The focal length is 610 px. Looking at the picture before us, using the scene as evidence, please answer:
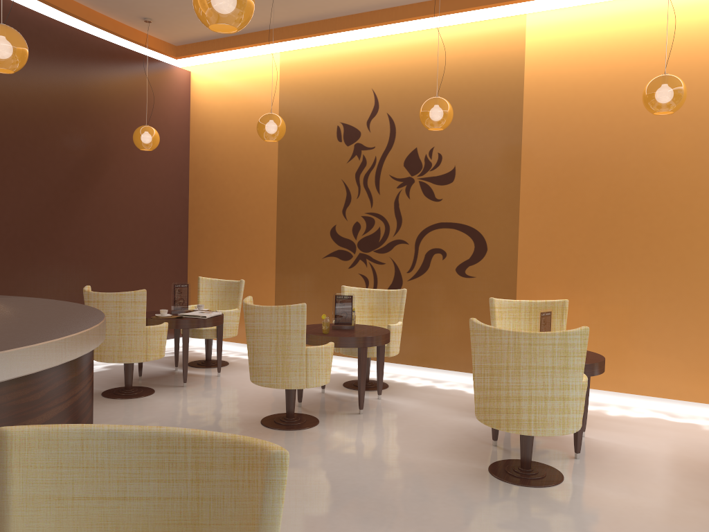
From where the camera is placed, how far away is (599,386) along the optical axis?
19.8ft

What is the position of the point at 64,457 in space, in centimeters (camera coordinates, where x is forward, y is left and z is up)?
(154, 73, -48)

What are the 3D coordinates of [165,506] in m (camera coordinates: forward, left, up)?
(1.58, 0.49, -0.62)

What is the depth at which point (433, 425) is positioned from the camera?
5.04 m

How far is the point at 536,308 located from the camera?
5750 millimetres

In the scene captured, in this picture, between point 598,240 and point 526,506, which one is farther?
point 598,240

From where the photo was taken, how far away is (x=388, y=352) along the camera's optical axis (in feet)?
20.1

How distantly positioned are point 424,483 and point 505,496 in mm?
493

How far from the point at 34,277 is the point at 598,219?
582 cm

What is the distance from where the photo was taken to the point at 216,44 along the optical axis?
7730mm

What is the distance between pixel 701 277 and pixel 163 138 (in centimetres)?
649

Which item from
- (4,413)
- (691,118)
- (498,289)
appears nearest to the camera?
(4,413)

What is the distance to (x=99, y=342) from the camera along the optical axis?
269cm

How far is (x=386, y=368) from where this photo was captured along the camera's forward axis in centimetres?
728

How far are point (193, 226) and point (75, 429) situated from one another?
724 centimetres

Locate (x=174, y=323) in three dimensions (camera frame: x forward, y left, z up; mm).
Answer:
(6068, 1776, -565)

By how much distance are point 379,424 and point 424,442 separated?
524mm

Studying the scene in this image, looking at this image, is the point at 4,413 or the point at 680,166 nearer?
the point at 4,413

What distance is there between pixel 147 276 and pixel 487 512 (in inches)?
230

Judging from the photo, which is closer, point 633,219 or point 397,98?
point 633,219

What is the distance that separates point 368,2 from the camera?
6431 mm

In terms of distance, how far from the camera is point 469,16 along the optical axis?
6417 millimetres

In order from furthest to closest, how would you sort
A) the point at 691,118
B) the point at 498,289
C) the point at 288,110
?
1. the point at 288,110
2. the point at 498,289
3. the point at 691,118
